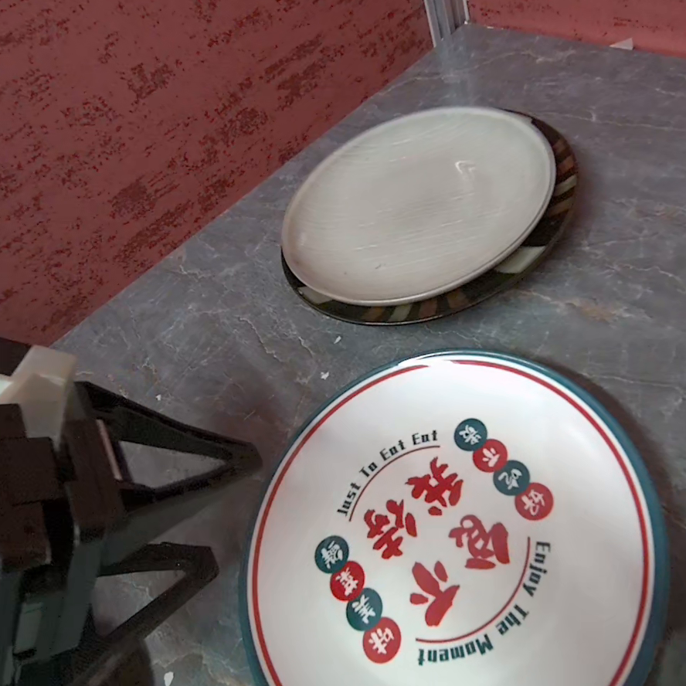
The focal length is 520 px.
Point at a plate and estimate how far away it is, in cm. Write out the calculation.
Location: (456, 571)
Edges: (254, 528), (659, 636)
Size in pixels = √((659 - 254)² + (636 - 528)²) = 419 px
Physical size ≈ 19.0 cm
Distance from the camera = focal length × physical size / size in pixels = 520 × 19.0 / 419 = 23.6 cm
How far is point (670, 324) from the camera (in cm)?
29.7
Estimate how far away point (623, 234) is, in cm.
34.6
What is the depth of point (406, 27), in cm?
62.2
